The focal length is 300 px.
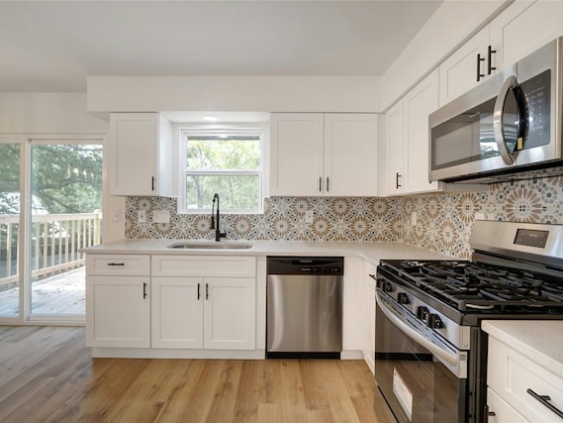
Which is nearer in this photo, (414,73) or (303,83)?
(414,73)

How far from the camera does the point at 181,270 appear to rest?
2362 mm

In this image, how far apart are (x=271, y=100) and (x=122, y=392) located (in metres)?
2.42

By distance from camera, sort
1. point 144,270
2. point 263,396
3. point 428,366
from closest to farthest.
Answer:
point 428,366, point 263,396, point 144,270

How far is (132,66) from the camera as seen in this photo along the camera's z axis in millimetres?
2414

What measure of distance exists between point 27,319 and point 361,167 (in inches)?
143

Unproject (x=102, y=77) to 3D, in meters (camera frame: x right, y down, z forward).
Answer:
(-1.55, -1.15, 2.59)

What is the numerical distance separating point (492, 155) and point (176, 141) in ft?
8.77

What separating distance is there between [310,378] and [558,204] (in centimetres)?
177

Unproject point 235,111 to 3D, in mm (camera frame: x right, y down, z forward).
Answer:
(-395, -861, 2620)

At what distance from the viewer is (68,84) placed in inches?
111

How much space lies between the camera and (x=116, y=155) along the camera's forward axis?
2671mm

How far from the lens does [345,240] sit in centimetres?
299

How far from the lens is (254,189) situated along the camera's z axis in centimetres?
311

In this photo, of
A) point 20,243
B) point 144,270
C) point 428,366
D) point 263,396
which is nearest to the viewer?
point 428,366

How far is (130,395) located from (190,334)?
551mm

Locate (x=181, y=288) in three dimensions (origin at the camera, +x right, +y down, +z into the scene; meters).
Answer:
(-0.78, 0.60, 2.36)

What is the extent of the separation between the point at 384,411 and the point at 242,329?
3.76 feet

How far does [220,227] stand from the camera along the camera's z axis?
9.93 ft

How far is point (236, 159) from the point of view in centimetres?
313

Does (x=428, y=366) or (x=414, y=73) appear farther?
(x=414, y=73)

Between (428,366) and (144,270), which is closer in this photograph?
(428,366)

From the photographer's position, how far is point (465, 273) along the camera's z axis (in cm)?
145
